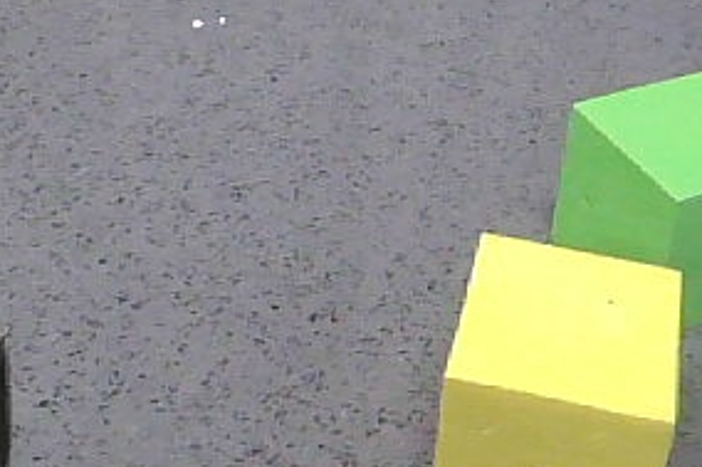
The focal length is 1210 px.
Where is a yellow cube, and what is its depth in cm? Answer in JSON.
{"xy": [562, 376], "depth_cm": 31.4}
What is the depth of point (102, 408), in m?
0.37
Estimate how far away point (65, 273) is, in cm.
42.3
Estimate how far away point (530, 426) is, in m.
0.31
